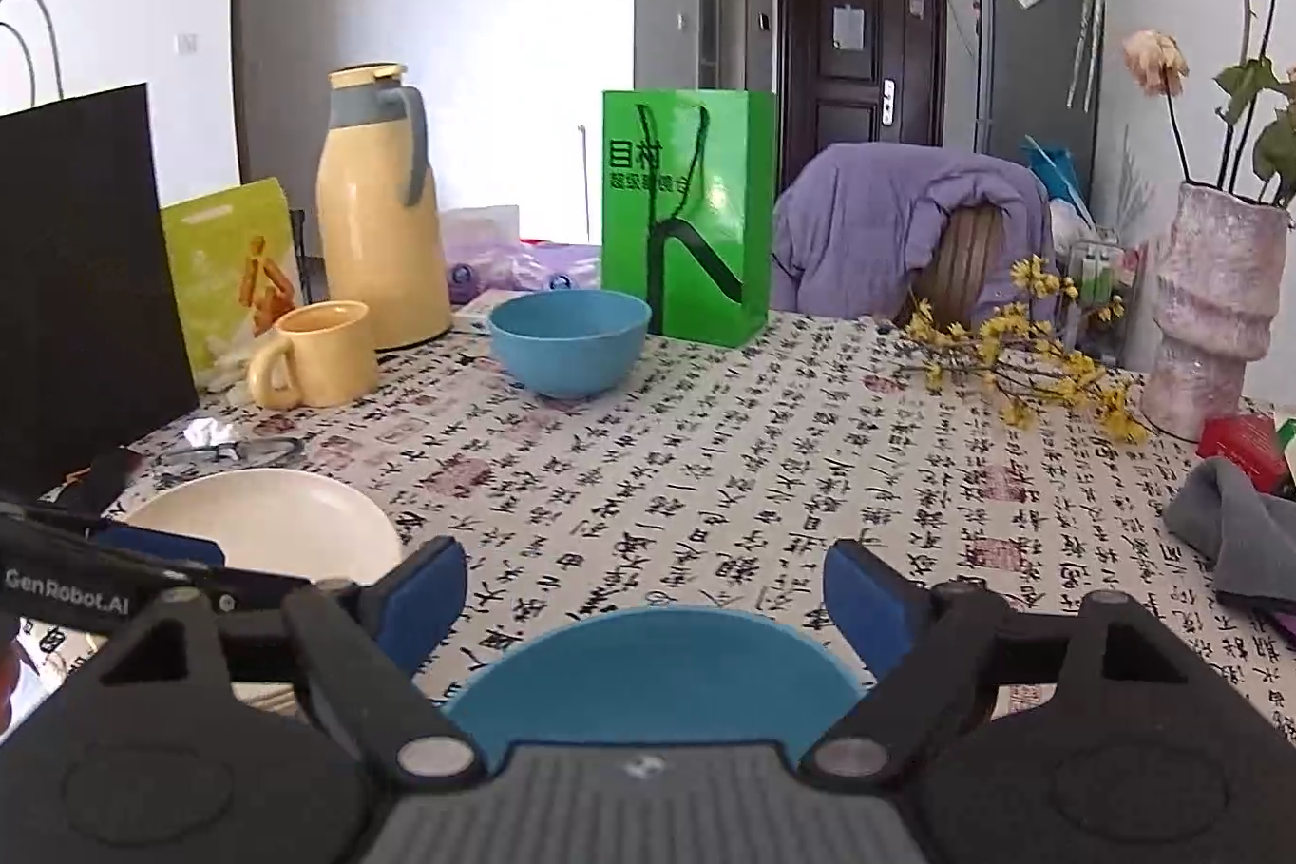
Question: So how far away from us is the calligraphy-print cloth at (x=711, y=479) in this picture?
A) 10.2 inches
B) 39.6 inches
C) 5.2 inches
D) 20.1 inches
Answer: D

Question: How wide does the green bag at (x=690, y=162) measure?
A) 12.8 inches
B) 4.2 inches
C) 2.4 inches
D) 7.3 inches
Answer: D

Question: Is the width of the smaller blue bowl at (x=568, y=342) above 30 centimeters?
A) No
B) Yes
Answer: A

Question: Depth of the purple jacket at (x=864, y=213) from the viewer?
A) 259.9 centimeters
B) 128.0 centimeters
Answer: B

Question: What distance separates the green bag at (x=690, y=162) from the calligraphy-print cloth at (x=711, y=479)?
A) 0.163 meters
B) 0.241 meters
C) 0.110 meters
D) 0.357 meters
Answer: D

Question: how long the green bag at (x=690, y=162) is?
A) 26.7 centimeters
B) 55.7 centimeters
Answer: A

